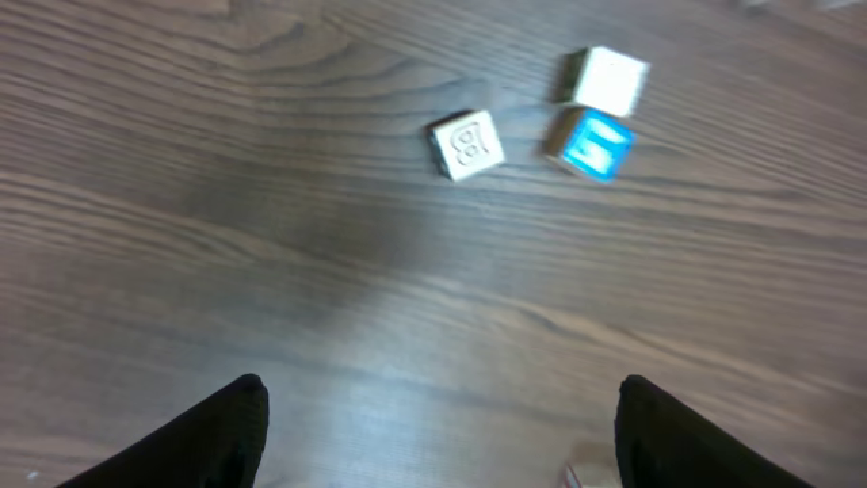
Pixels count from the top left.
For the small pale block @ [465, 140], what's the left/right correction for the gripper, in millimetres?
right 16
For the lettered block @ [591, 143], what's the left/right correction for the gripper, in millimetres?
right 84
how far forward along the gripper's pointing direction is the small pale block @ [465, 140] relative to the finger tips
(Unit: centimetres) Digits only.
16.0
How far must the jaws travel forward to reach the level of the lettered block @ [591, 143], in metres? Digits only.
0.166
